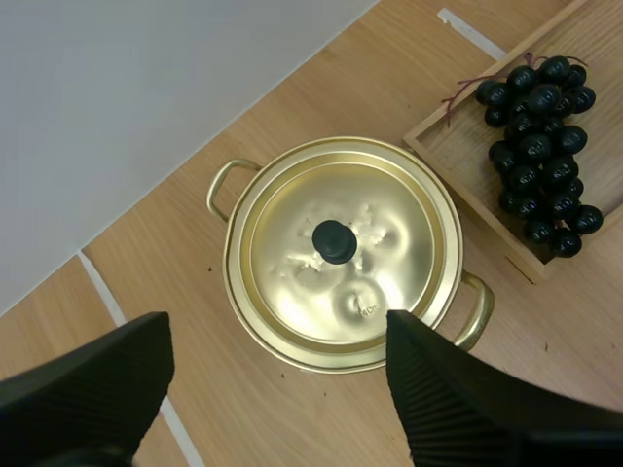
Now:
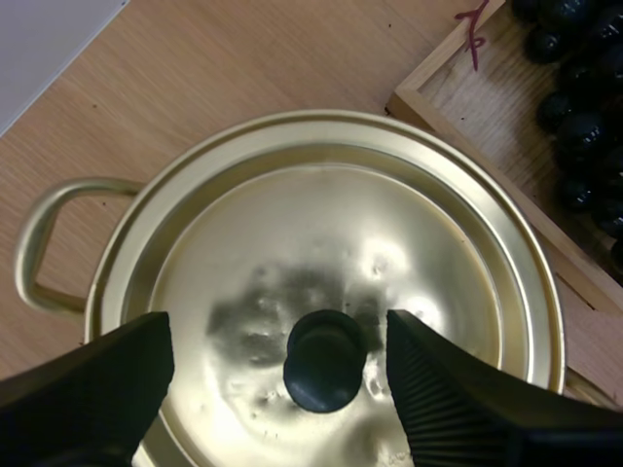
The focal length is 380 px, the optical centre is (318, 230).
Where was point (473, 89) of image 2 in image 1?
[454, 141]
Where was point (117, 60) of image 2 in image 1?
[257, 120]
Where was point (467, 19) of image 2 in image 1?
[447, 102]
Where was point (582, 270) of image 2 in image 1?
[511, 246]
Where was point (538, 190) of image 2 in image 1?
[492, 199]
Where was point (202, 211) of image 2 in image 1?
[289, 179]
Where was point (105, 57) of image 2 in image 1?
[251, 119]
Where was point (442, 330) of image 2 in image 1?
[398, 243]
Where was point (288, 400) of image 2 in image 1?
[314, 269]
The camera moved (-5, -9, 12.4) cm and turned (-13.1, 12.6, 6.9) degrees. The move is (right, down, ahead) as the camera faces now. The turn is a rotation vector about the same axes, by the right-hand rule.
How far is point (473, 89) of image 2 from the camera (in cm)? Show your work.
Match in image 1: (454, 141)
Lens distortion: small
Without the rotation = (454, 141) rotated by (13.1, -12.6, -6.9) degrees = (356, 38)
Disparity in x = 356 - 473 = -117 px
Pixels from centre = 356 - 318 = 38 px
Depth = (focal length * move right - pixels from centre * move ahead) / disparity = (380 * (-5) - 38 * 12.4) / (-117) = (-1900 - 471.2) / (-117) = -2371.2 / (-117) = 20.3 cm
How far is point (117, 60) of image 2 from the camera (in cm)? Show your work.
Match in image 1: (257, 120)
Lens distortion: small
Without the rotation = (257, 120) rotated by (13.1, -12.6, -6.9) degrees = (134, 20)
Disparity in y = 20 - 60 = -40 px
Pixels from centre = 20 - 230 = -210 px
Depth = (focal length * move down - pixels from centre * move ahead) / disparity = (380 * (-9) - (-210) * 12.4) / (-40) = (-3420 - (-2604)) / (-40) = -816 / (-40) = 20.4 cm
